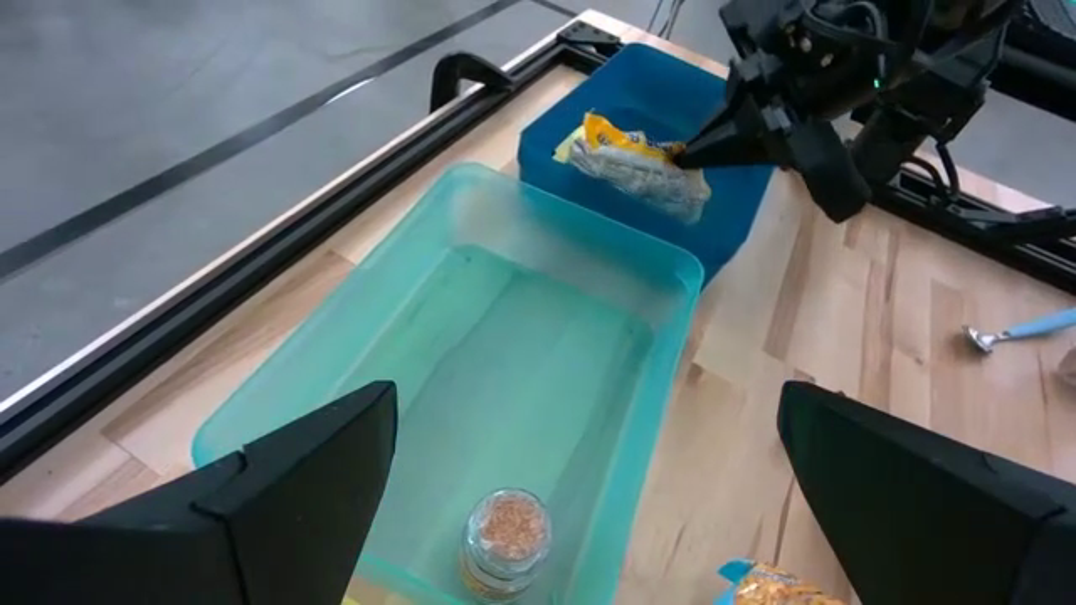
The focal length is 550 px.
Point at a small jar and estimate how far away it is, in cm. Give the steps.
Position in the image: (510, 528)
Edge pixels: (463, 546), (550, 546)
Size in pixels = 550 - 463 = 87 px
Physical size ≈ 3.8 cm
Distance from the camera = focal length · physical size / size in pixels = 550 · 3.8 / 87 = 24.0 cm
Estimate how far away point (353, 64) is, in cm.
217.5
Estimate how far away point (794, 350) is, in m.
0.420
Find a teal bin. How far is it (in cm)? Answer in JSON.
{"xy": [513, 308], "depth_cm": 39.1}
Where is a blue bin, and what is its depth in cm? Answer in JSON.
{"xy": [656, 94], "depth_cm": 58.9}
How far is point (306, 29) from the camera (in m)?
2.277
